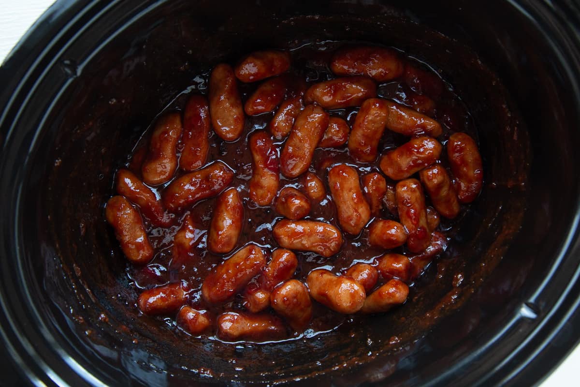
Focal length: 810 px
The real-world distance between the glazed cocktail sausage at (x=225, y=103) and the spot at pixel (x=249, y=316) is approximately 13.7 centimetres.
The distance separating the spot at pixel (x=26, y=211) and the spot at pixel (x=254, y=40) is roughly 17.9 centimetres.
Of the spot at pixel (x=26, y=211) and the spot at pixel (x=254, y=40), the one in front from the camera's view is the spot at pixel (x=26, y=211).
From the viewpoint of this photo, the glazed cocktail sausage at (x=225, y=103) is 51.6 centimetres away.
The distance from the camera to the spot at pixel (x=249, y=316) is 52.1 centimetres.
The distance from the camera to the spot at pixel (x=258, y=96) is 52.4 centimetres.
